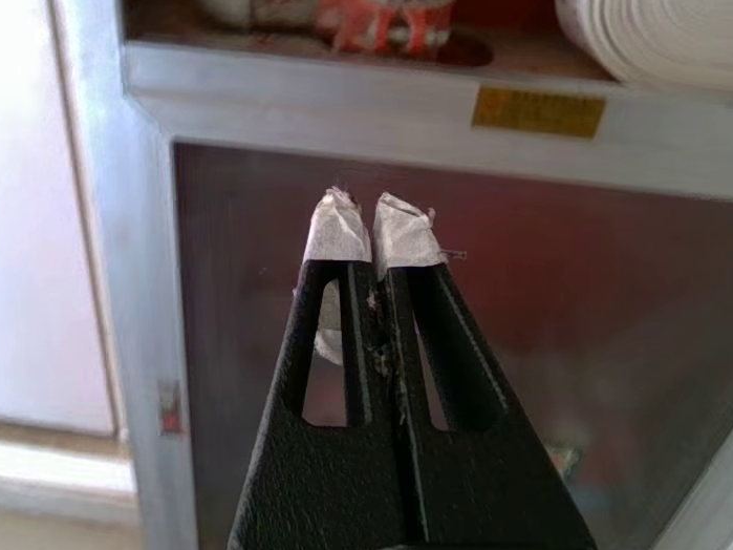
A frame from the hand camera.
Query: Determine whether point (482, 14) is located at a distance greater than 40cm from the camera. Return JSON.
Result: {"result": true}
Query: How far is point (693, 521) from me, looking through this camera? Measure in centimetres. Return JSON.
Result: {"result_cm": 82.4}
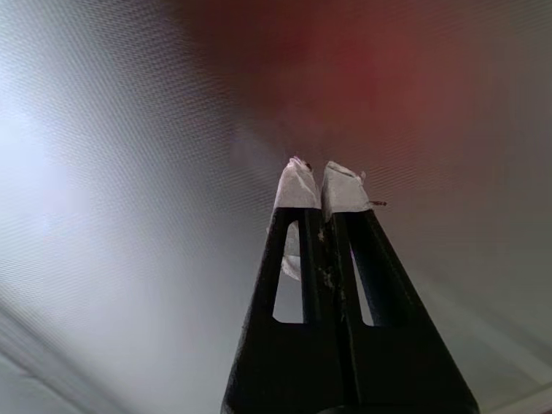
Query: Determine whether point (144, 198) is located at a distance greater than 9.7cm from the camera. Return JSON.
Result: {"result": true}
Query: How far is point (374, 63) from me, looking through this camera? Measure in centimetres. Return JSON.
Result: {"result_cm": 18.9}
